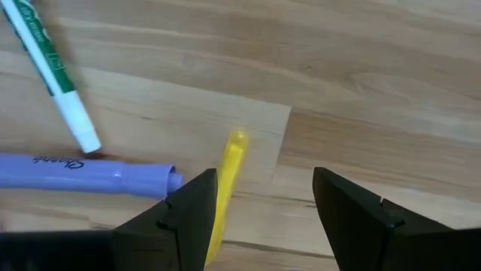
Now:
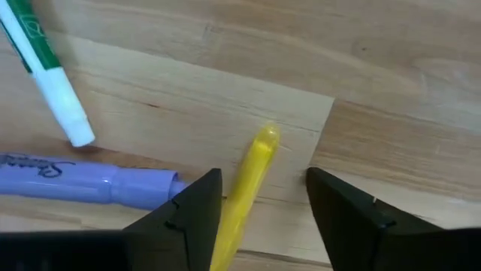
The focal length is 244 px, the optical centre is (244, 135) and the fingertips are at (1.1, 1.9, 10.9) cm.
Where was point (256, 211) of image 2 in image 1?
[235, 204]
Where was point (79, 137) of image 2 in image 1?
[88, 145]
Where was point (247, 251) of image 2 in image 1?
[229, 241]
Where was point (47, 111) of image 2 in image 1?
[63, 125]
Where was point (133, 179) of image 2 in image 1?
[137, 173]
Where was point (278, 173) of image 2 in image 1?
[251, 170]
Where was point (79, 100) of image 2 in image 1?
[88, 115]
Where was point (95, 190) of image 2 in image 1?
[105, 183]
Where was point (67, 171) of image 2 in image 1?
[81, 169]
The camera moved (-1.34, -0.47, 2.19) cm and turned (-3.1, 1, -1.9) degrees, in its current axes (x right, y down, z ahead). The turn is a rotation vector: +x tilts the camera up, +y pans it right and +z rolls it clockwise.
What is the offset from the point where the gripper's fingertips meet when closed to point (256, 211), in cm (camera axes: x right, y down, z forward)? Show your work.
Same point in image 1: (235, 204)
Lens distortion: small
Corrected for the turn = (235, 204) rotated by (3.1, -1, 1.9) degrees = (229, 190)
Parallax in x = 229 − 256 = -27 px
Pixels from centre = 229 − 244 = -15 px
Depth = (focal length × move right − pixels from centre × move ahead) / parallax = (244 × (-1.34) − (-15) × 2.19) / (-27) = (-326.96 − (-32.85)) / (-27) = -294.11 / (-27) = 10.9 cm
Right of the camera = (x − centre x) × depth / focal length = (256 − 244) × 10.9 / 244 = 0.5 cm
Down from the camera = (y − centre y) × depth / focal length = (211 − 135) × 10.9 / 244 = 3.4 cm
From the fingertips = (right, down, depth) − fingertips = (0.5, 3.4, 10.9) − (1.1, 1.9, 10.9) = (-0.6, 1.5, 0.0) cm
Would the fingertips close on that exact spot? maybe
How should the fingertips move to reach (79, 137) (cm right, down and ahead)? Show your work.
Same point in image 1: (88, 145)
Lens distortion: small
Corrected for the turn = (88, 145) rotated by (3.1, -1, 1.9) degrees = (82, 127)
Parallax in y = 127 − 137 = -10 px
Pixels from centre = 127 − 135 = -8 px
Depth = (focal length × move down − pixels from centre × move ahead) / parallax = (244 × (-0.47) − (-8) × 2.19) / (-10) = (-114.68 − (-17.52)) / (-10) = -97.16 / (-10) = 9.7 cm
Right of the camera = (x − centre x) × depth / focal length = (79 − 244) × 9.7 / 244 = -6.6 cm
Down from the camera = (y − centre y) × depth / focal length = (137 − 135) × 9.7 / 244 = 0.1 cm
From the fingertips = (right, down, depth) − fingertips = (-6.6, 0.1, 9.7) − (1.1, 1.9, 10.9) = (-7.7, -1.8, -1.2) cm
Would the fingertips close on that exact spot? no
